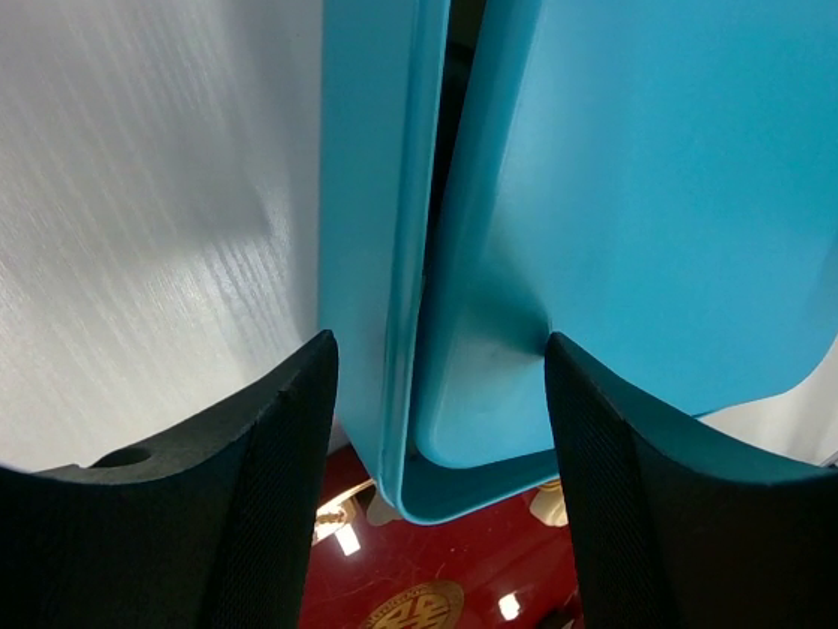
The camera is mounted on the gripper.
Check the distance from my fingertips to the gold emblem at (430, 605). In inches, please. 8.6 inches.
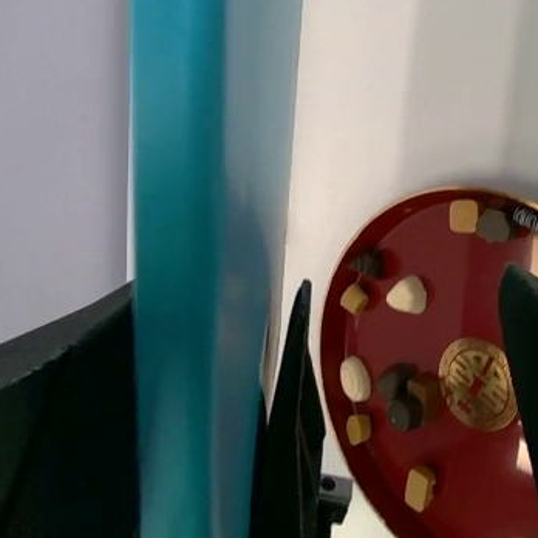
Check the distance from my fingertips to the red plate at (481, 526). In inches, please. 15.7 inches.
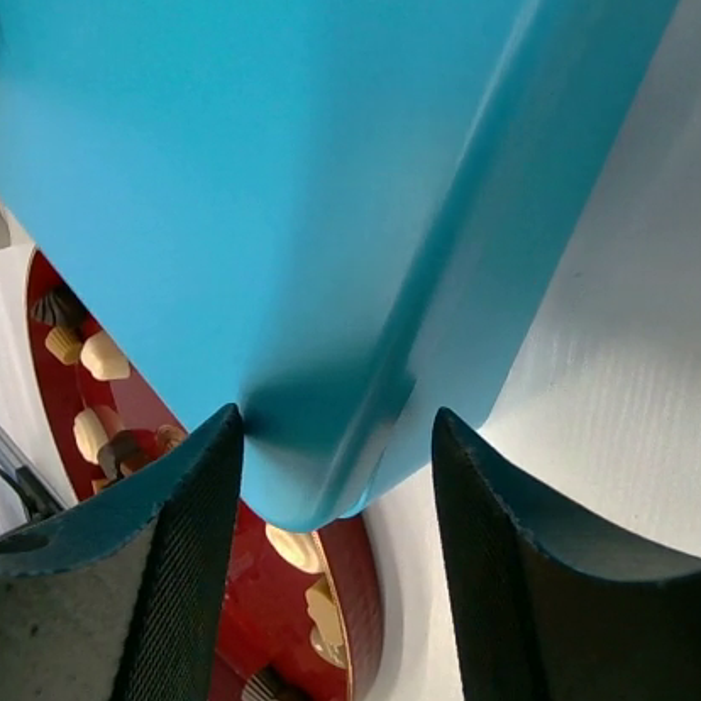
Check the distance from my fingertips to the red plate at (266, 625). In inches, please. 10.1 inches.
